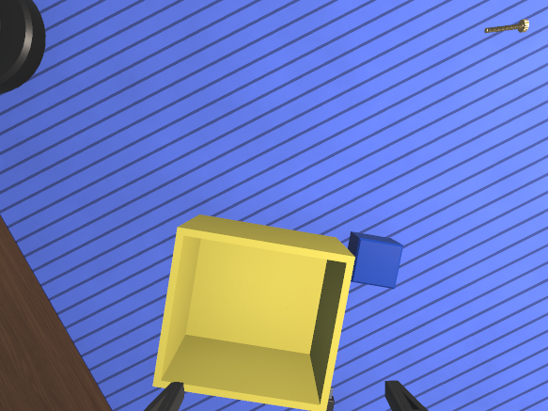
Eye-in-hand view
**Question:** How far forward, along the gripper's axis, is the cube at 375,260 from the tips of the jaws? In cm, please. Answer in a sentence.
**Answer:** The forward offset of the cube at 375,260 from the gripper's fingertips along the gripper's pointing direction is 14.4 centimetres.

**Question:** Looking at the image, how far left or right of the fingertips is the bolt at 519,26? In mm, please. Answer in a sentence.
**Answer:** The left-right offset of the bolt at 519,26 with respect to the end effector is 184 millimetres right.

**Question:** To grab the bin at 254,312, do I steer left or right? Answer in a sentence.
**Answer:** Relative to the end effector, the bin at 254,312 falls on the left.

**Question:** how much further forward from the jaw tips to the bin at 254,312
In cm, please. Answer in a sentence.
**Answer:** The gripper's remaining advance to be level with the bin at 254,312 is 17.5 centimetres.

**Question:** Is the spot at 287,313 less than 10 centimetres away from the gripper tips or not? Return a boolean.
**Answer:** False

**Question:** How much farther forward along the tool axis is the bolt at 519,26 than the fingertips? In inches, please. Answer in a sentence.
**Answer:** Looking down the gripper's axis, the fingertips are behind the bolt at 519,26 by 6.6 inches.

